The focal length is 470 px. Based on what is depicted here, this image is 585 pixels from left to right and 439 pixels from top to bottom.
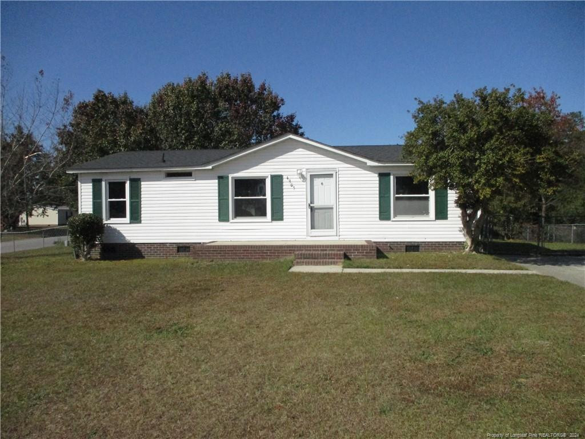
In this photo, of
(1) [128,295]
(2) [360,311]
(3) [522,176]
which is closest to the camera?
(2) [360,311]

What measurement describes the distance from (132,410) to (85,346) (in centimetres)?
193

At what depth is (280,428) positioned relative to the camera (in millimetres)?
3531

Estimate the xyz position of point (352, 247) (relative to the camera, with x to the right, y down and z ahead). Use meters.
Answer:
(1.56, 0.72, 12.32)

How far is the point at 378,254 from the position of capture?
1324 cm

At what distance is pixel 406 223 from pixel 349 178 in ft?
7.04

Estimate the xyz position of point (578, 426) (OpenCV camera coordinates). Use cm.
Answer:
(210, 152, 347)

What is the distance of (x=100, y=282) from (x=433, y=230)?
9.21 m

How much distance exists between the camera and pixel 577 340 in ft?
17.3

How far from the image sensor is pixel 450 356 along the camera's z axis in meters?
4.86

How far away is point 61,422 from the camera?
12.2 ft

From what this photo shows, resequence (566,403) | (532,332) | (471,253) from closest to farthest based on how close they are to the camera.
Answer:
1. (566,403)
2. (532,332)
3. (471,253)

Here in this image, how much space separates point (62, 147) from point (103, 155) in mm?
3642

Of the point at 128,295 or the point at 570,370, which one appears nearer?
the point at 570,370

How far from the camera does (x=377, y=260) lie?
467 inches

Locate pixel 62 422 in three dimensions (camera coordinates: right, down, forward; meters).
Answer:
(-1.81, 1.59, 3.71)

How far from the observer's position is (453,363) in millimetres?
4680

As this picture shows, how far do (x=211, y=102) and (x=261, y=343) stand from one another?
24856 mm

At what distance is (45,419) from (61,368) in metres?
1.07

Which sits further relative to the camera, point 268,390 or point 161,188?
point 161,188

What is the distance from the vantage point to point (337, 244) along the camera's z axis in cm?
1255

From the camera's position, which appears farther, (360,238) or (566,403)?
(360,238)

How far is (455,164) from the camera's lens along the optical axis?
35.0 feet
